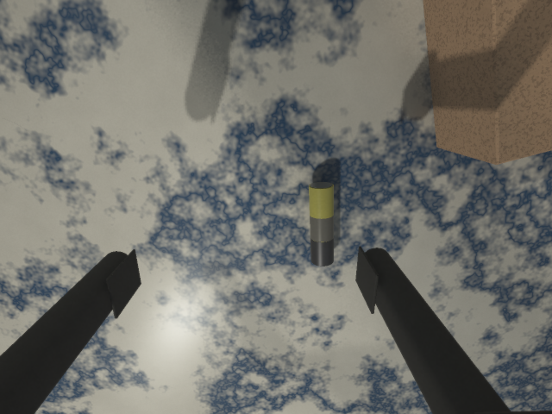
Comparing the surface at [498, 215] and the surface at [338, 371], the smaller distance from the camera belongs to the surface at [498, 215].
Checking the surface at [151, 388] against the battery near [322, 222], the one with less depth is the battery near [322, 222].
Comparing the surface at [293, 283] with the surface at [103, 102], the object at greater depth is the surface at [293, 283].
The range from the camera to the surface at [530, 184] is 0.183 metres.
The actual distance between the battery near [322, 222] and the surface at [178, 9] is close to 0.133 metres.
The surface at [178, 9] has a depth from the camera of 0.149 metres.
